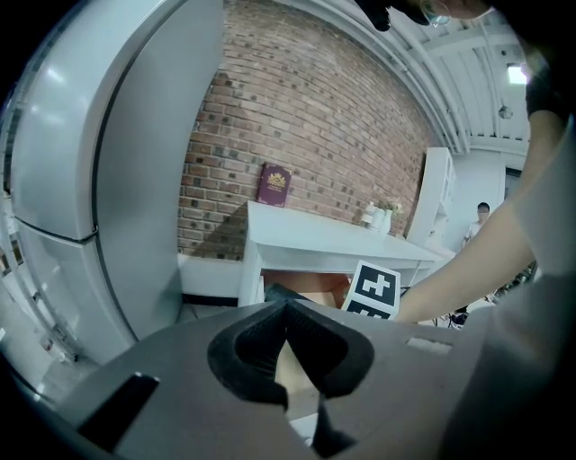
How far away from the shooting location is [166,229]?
472 millimetres

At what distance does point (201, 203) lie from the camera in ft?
2.152

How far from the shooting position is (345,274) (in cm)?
40.6

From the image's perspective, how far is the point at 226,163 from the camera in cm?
63.8

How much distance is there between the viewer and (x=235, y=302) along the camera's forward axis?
34.02 inches

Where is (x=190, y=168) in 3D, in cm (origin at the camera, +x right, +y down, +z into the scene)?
(-50.6, -32.1, 58.3)

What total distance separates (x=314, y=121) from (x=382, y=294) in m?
0.939

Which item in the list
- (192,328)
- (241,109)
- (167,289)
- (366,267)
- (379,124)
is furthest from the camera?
(379,124)

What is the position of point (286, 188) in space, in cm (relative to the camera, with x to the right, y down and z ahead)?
(-0.4, -23.1, 73.2)

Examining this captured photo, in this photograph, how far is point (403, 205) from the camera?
121.6 cm

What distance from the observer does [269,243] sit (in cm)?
20.2

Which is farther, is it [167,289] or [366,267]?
[167,289]

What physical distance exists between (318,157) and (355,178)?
0.353m

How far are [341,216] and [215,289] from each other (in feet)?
3.388

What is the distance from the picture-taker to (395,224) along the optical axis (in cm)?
125.4

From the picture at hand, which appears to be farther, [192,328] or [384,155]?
[384,155]

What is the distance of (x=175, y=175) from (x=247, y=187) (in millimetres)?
366
